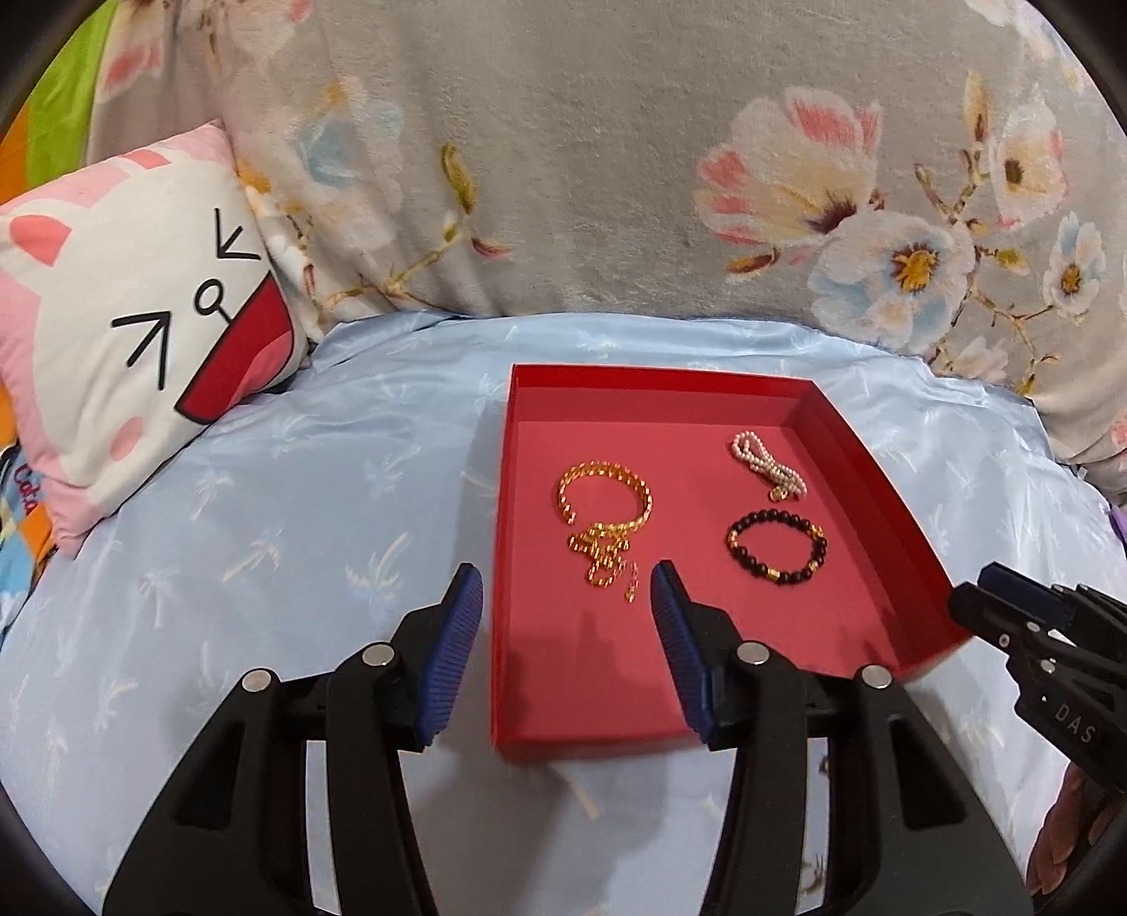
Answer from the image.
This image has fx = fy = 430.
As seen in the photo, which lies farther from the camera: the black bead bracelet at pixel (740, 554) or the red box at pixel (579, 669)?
black bead bracelet
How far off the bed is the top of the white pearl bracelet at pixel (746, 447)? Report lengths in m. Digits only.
0.015
